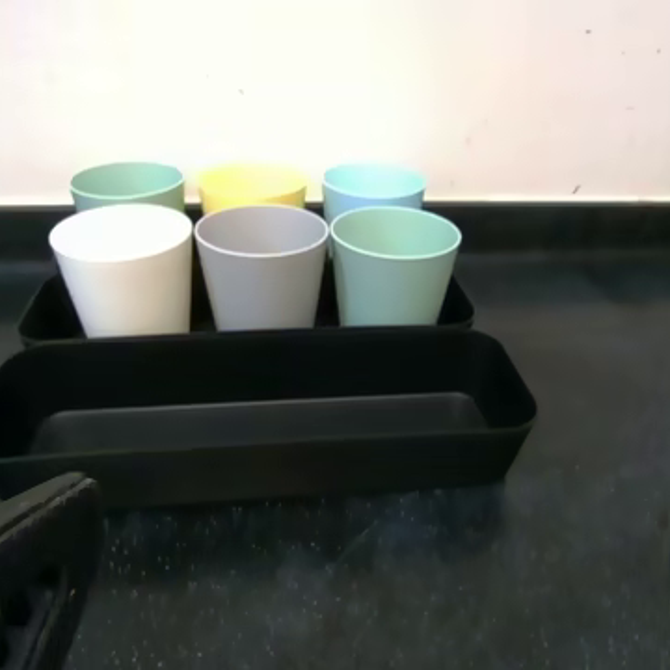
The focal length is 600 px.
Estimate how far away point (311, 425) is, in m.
0.345
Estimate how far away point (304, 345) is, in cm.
34.3
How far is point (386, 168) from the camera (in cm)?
46.5
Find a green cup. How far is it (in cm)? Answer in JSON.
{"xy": [410, 285], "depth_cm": 35.2}
